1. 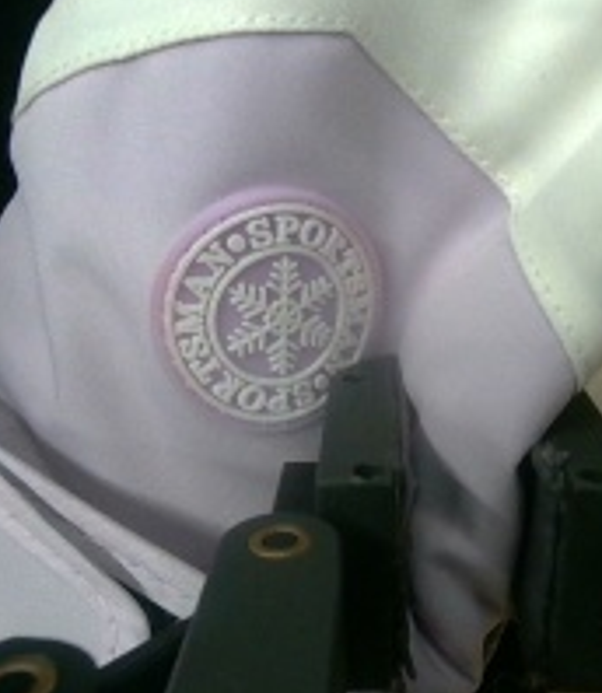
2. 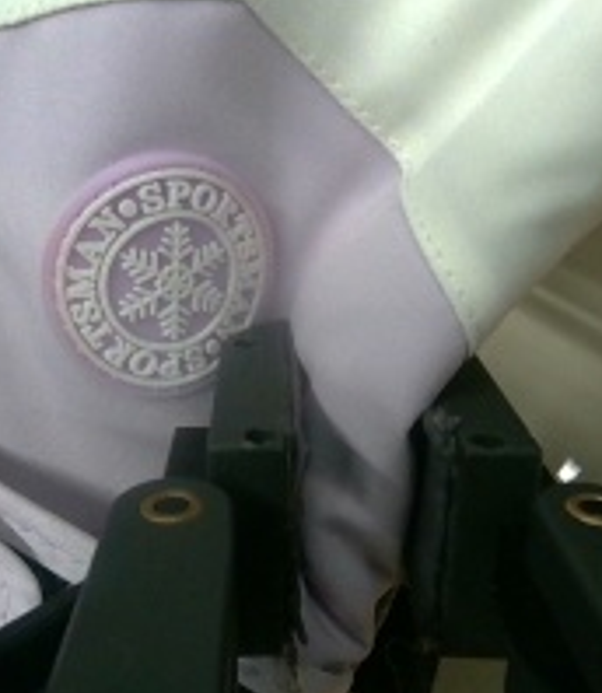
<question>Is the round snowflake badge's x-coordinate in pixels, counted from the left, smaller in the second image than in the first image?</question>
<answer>yes</answer>
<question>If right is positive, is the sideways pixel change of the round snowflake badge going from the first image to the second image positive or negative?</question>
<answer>negative</answer>
